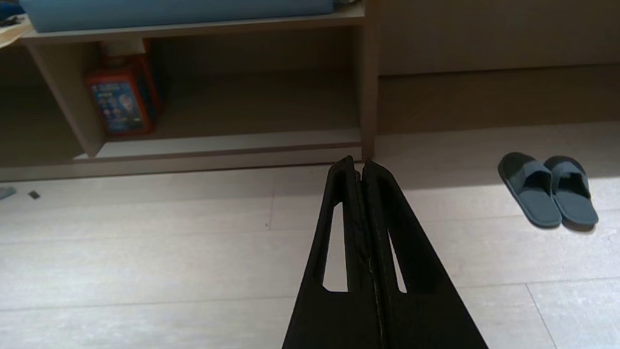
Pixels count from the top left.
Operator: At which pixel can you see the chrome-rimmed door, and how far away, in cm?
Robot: I don't see the chrome-rimmed door anywhere in the frame.
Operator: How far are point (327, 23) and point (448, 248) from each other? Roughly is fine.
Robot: Close to 60 cm.
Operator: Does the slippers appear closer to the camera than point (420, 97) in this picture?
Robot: yes
